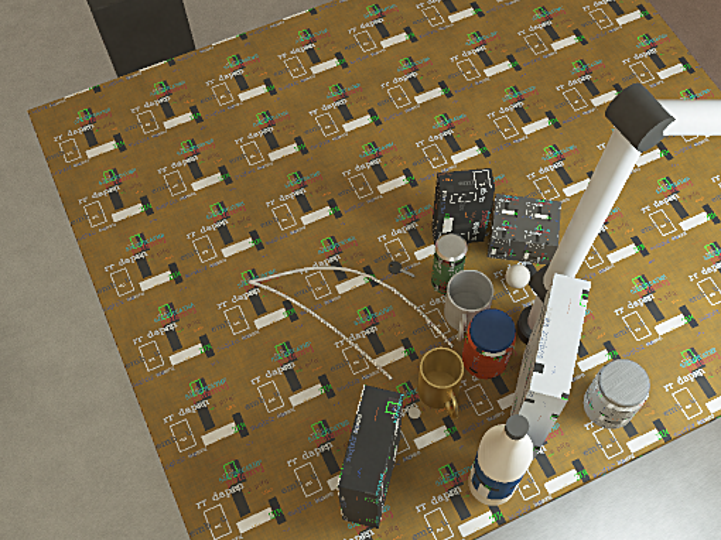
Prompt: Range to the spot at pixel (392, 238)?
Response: roughly 5.4 ft

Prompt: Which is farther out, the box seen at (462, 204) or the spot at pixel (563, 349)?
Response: the box seen at (462, 204)

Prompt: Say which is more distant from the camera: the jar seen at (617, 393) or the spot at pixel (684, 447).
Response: the spot at pixel (684, 447)

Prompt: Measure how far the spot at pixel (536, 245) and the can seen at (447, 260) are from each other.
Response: roughly 0.6 ft

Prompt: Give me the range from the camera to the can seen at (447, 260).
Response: roughly 4.8 ft

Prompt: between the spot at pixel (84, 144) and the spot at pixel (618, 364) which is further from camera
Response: the spot at pixel (84, 144)

